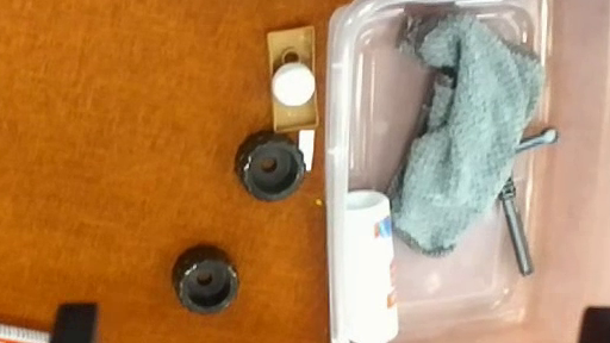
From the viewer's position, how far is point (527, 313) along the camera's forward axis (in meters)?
0.87

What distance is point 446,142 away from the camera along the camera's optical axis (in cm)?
79.2

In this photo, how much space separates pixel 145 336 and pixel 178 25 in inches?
11.88

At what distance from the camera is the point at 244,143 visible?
2.618 feet

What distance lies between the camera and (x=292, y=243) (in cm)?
84.4

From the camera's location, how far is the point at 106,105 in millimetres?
756

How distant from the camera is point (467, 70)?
2.509 ft

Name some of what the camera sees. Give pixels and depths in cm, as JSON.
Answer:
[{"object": "white bottle", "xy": [371, 267], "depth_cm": 78.3}, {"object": "grey cloth", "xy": [466, 131], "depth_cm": 77.8}]

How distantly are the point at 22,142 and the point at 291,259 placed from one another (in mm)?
279

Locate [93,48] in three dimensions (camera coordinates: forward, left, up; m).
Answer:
(0.738, 0.181, 0.106)

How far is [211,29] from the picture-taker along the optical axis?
2.497 feet

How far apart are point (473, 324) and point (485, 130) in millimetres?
204

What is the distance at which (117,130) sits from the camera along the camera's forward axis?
2.511ft

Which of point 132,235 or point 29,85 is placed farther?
point 132,235

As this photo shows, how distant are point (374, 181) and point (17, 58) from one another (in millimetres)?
344

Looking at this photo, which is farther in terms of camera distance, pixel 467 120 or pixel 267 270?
pixel 267 270

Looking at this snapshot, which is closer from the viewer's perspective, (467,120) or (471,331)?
(467,120)

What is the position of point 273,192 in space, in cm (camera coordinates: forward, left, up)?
(79.2, 2.9, -1.9)
